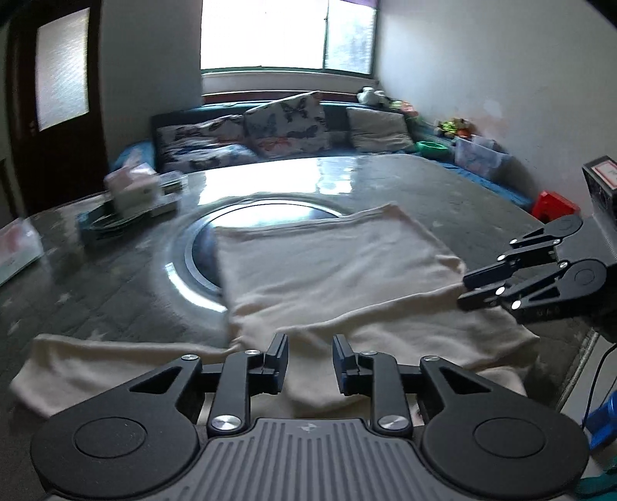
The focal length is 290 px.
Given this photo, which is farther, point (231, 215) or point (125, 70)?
point (125, 70)

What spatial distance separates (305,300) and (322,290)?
24mm

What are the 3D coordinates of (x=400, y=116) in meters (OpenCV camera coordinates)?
(0.832, -1.431, 2.304)

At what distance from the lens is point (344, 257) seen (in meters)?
0.34

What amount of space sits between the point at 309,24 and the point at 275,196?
308.4 centimetres

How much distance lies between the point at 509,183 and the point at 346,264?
228.4 centimetres

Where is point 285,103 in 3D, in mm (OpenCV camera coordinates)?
(-189, -1226, 1843)

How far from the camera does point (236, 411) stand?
2.60 inches

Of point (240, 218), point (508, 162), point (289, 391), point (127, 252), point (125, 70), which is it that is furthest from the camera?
point (508, 162)

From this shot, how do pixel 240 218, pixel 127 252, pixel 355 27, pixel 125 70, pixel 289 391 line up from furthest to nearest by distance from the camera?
pixel 355 27, pixel 125 70, pixel 240 218, pixel 127 252, pixel 289 391

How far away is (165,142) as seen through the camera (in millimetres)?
1585

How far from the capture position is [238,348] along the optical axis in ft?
0.65

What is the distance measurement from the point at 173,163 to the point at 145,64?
2.926 ft

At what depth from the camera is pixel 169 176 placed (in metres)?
0.50

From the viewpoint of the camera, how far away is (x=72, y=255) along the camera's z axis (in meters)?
0.31

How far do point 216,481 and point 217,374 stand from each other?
5.2 cm

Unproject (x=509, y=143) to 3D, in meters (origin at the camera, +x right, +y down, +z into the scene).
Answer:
(1.606, -1.024, 1.729)

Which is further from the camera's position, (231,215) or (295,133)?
(295,133)

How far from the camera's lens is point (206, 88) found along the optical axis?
2.12 metres

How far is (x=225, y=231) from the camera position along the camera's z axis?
14.06 inches

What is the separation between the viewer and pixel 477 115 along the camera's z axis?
1910mm

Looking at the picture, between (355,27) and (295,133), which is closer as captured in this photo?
(295,133)

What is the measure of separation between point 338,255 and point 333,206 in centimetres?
14.5
